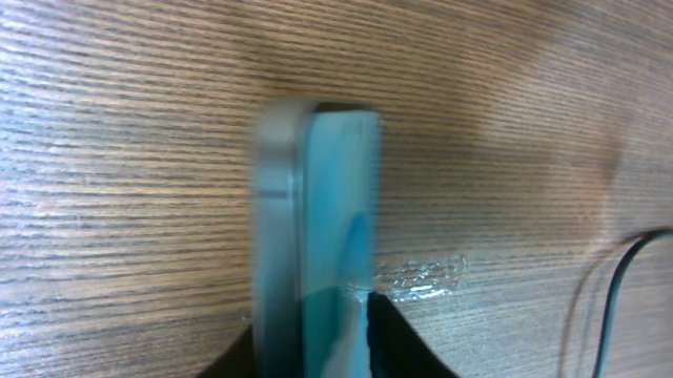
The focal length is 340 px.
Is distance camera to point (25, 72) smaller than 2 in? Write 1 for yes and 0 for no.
0

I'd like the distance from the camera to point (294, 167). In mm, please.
97 mm

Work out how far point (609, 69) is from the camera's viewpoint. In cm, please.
15.5 cm

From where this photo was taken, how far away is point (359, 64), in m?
0.108 m

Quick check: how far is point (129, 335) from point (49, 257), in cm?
3.1 cm

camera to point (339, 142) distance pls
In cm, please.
10.2 cm

